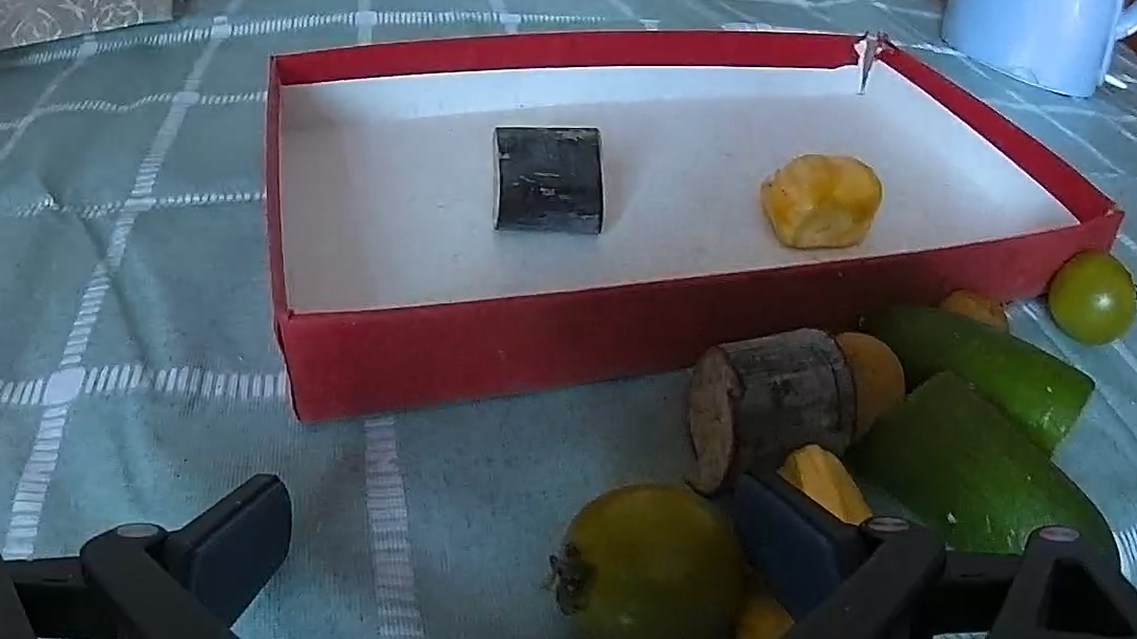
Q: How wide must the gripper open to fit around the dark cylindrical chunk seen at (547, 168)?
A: Roughly 0.033 m
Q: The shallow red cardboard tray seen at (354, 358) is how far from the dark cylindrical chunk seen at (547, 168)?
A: Roughly 0.096 m
